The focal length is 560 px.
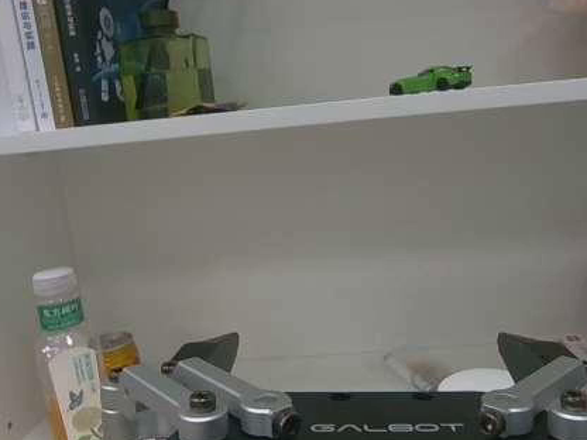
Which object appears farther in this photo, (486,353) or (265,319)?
(265,319)

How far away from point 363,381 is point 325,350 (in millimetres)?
100

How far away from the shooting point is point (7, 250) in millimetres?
674

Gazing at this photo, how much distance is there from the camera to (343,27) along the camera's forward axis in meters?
0.701

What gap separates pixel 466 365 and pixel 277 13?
20.22 inches

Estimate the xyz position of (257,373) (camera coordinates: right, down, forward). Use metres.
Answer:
(-0.048, 0.209, 0.765)

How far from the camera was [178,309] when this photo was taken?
31.79 inches

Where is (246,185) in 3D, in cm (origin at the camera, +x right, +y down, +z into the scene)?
(-6.2, -4.6, 75.8)

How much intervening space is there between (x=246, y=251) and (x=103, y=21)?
1.107ft

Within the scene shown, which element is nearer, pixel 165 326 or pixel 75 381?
pixel 75 381

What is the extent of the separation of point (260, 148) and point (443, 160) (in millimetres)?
242

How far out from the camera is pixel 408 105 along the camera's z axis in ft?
1.563

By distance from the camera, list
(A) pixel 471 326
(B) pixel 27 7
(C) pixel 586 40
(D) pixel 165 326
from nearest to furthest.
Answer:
(B) pixel 27 7
(C) pixel 586 40
(A) pixel 471 326
(D) pixel 165 326

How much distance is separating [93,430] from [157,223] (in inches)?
11.29

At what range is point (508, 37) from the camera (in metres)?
0.674

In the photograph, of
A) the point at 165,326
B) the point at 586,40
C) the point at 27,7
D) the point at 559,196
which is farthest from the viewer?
the point at 165,326

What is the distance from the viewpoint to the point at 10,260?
2.225ft

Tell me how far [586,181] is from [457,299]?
231 mm

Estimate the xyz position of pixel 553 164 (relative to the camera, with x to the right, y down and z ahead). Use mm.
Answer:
(339, -72, 696)

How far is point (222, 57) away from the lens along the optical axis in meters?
0.730

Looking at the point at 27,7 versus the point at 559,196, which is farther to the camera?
the point at 559,196

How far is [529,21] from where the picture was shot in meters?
0.666

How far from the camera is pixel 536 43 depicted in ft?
2.198
